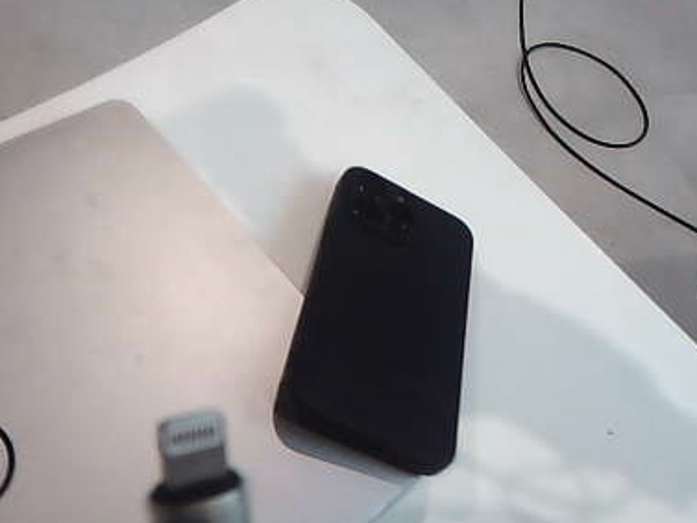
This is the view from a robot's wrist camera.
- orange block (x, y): Orange block not visible.
- the phone z-depth: 381mm.
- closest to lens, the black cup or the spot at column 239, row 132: Not in view.
- depth at the spot at column 354, row 91: 500mm.
- sensor-to-spot at column 61, row 246 distance: 350mm.
